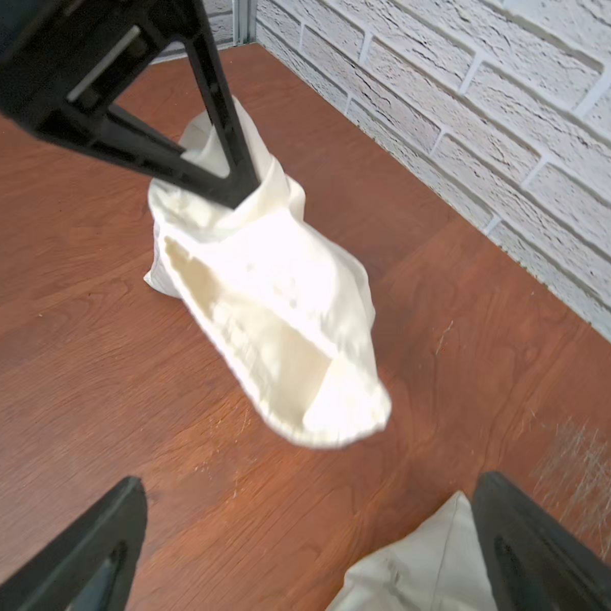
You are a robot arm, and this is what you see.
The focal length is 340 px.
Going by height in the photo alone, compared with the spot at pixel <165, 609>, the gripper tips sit higher.
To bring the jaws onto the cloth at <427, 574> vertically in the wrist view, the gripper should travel 7 in down.
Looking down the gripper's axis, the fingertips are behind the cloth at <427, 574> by 3 in.
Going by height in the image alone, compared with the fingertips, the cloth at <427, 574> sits lower.
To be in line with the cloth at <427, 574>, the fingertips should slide 3 in right.
